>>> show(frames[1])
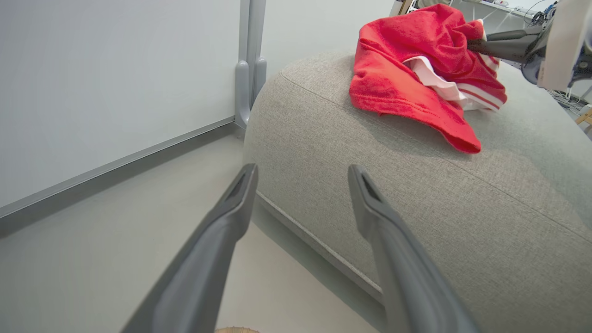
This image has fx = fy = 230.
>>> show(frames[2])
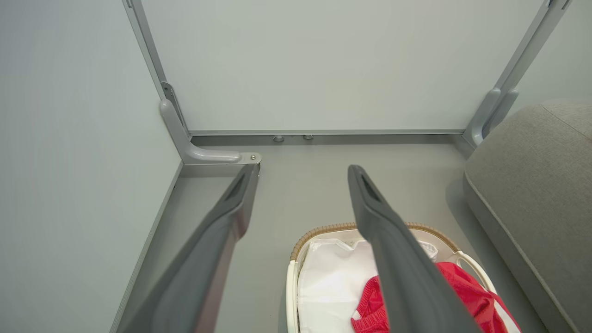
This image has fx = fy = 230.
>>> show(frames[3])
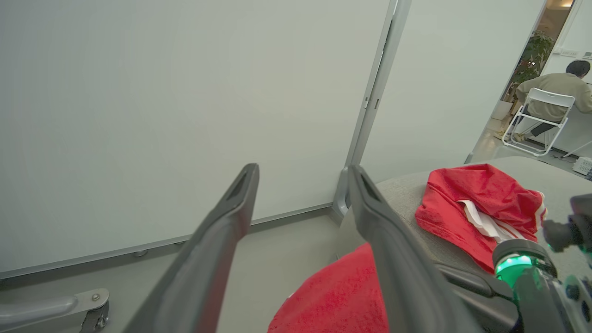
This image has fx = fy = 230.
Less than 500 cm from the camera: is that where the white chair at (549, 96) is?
Yep
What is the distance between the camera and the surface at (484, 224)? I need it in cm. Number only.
38.8
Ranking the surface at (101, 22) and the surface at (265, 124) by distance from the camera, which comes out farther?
surface at (265, 124)
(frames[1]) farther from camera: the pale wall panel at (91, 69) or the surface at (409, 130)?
pale wall panel at (91, 69)
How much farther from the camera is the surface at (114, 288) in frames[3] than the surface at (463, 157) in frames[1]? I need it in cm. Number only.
30.2
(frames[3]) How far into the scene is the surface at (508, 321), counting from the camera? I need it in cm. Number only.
12.3
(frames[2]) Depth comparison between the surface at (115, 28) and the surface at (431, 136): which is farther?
surface at (431, 136)
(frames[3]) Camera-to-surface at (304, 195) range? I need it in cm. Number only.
80.1
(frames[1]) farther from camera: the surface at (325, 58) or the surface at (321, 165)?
surface at (325, 58)
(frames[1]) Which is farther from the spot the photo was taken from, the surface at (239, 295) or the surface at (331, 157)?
surface at (239, 295)
